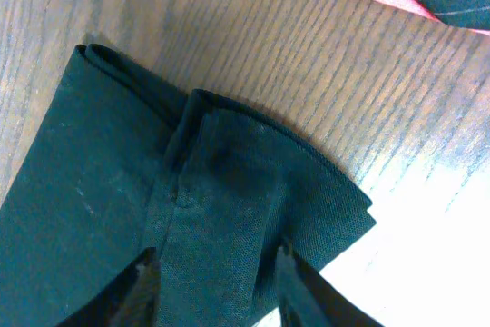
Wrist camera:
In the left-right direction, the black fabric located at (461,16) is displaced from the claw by 91 millimetres right.
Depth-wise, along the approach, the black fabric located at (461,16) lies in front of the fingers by 49 millimetres.
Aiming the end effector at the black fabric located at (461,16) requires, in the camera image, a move up.
